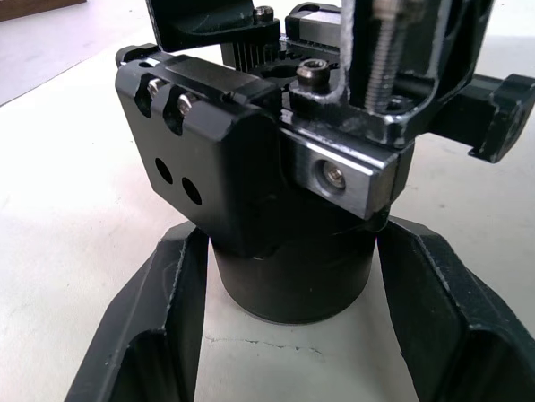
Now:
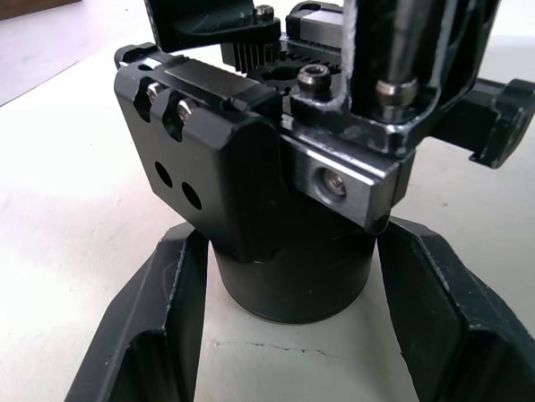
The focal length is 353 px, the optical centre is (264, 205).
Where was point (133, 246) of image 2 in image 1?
[132, 243]
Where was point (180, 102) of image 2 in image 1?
[181, 97]
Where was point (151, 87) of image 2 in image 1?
[151, 83]
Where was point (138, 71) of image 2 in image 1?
[139, 68]
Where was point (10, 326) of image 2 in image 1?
[7, 320]
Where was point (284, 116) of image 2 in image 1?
[284, 111]
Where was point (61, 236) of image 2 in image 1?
[60, 232]
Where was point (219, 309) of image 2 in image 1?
[215, 306]
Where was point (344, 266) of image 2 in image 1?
[340, 263]
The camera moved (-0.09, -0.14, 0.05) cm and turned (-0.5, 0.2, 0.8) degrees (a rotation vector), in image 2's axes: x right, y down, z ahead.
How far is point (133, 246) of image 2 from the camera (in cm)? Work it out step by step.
In image 1: (132, 243)
Lens distortion: small
Corrected for the turn = (132, 243) rotated by (0.5, -0.2, -0.8) degrees = (131, 242)
Parallax in y = 242 - 246 = -4 px, too small to triangulate
Depth: about 12.1 cm
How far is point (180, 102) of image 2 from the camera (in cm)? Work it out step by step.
In image 1: (181, 97)
Lens distortion: small
Corrected for the turn = (181, 97) rotated by (0.5, -0.2, -0.8) degrees = (178, 95)
Parallax in y = 95 - 102 = -7 px, too small to triangulate
Depth: about 6.1 cm
